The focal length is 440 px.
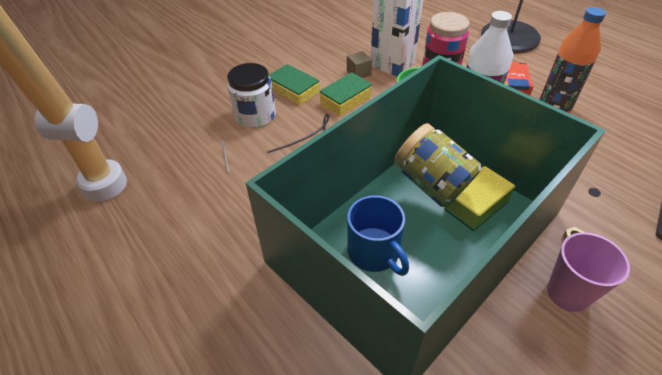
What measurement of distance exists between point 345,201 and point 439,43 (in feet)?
1.15

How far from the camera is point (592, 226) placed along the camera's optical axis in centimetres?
67.3

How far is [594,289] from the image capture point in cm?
52.0

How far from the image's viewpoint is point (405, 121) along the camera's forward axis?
714 millimetres

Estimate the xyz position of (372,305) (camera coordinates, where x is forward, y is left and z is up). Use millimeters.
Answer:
(441, -42, -118)

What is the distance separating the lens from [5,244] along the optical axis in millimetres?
673

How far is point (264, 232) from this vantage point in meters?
0.57

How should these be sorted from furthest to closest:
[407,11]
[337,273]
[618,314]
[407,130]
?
[407,11]
[407,130]
[618,314]
[337,273]

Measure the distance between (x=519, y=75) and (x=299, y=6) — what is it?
1.981 feet

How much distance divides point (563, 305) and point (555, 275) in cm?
4.5

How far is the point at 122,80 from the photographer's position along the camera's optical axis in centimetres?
96.3

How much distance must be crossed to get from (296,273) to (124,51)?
78.7cm

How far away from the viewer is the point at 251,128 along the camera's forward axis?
0.85 meters

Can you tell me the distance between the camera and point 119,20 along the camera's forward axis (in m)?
1.15

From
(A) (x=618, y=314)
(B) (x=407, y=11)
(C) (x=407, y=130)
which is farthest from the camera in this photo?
(B) (x=407, y=11)

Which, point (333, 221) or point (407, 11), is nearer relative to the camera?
point (333, 221)

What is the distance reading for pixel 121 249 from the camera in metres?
0.66

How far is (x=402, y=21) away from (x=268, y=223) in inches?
21.04

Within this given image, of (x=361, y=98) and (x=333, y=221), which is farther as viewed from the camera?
(x=361, y=98)

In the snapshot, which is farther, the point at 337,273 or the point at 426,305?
the point at 426,305

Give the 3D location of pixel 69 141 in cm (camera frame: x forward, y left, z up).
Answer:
(64.6, 38.2, 6.8)

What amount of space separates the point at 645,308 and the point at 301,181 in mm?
483

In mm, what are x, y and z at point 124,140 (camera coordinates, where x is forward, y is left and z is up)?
(831, 388, 89)
